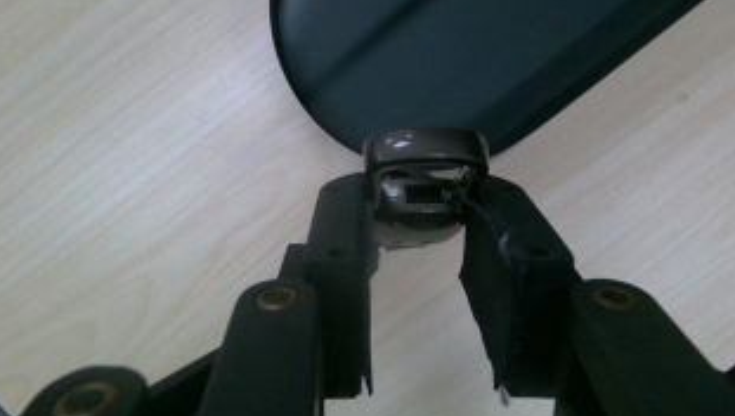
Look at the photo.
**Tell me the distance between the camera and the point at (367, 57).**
26.3 centimeters

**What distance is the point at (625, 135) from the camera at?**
27.7 centimeters

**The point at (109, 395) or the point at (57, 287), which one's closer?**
the point at (109, 395)

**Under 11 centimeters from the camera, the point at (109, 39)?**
no

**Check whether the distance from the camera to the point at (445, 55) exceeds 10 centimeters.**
yes

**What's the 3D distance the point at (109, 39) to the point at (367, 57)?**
13.3 centimeters

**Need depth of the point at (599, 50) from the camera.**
26.7 centimeters

